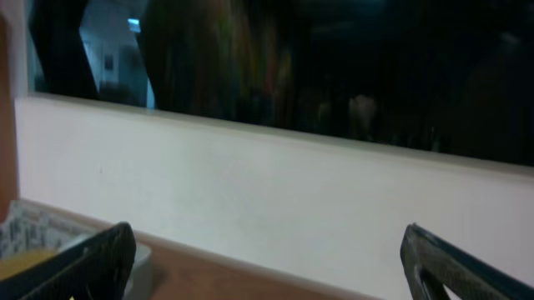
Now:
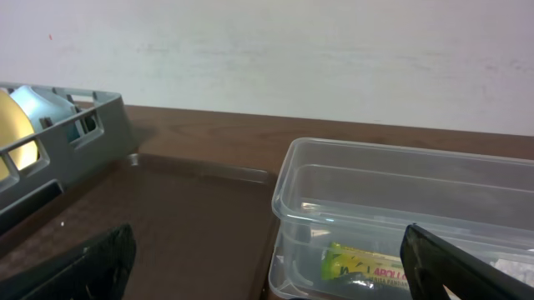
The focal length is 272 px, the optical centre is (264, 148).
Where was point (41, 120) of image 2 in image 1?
hidden
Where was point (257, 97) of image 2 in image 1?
[257, 252]
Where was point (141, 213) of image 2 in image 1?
out of view
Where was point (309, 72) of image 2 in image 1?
[301, 243]
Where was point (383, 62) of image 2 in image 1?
[360, 247]
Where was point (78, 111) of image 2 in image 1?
hidden
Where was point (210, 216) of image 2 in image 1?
out of view
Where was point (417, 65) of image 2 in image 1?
[387, 254]
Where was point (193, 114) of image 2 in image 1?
[201, 257]
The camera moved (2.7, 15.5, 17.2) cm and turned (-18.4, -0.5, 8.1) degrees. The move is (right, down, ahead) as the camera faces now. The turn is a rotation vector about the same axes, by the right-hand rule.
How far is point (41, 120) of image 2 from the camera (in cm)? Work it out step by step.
Same point in image 1: hidden, so can't triangulate
Estimated depth ~ 41.5 cm
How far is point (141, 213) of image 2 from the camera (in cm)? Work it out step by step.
Same point in image 1: out of view, so can't triangulate
Estimated depth ~ 35.2 cm
